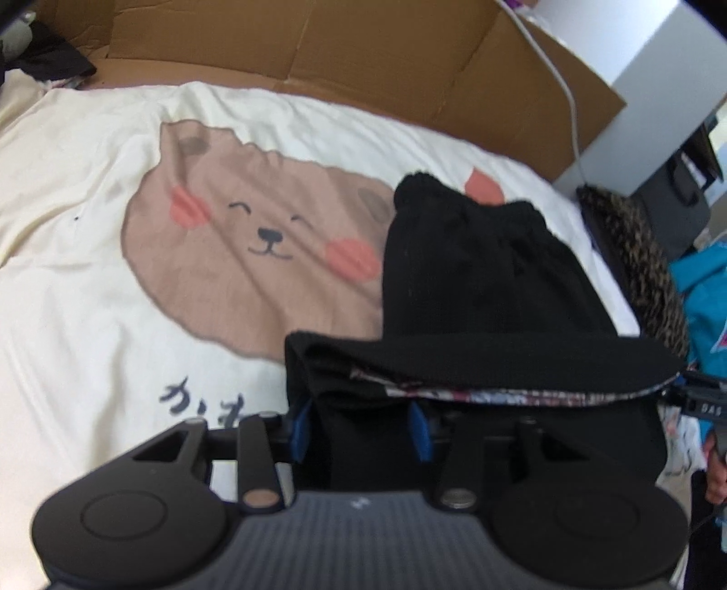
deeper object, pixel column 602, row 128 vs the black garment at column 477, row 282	Pixel column 602, row 128.
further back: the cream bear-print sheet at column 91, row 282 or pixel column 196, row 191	Pixel column 196, row 191.
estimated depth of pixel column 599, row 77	272 mm.
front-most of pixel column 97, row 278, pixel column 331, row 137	Pixel column 97, row 278.
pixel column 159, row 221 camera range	170 mm.
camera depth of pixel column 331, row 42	309 mm.
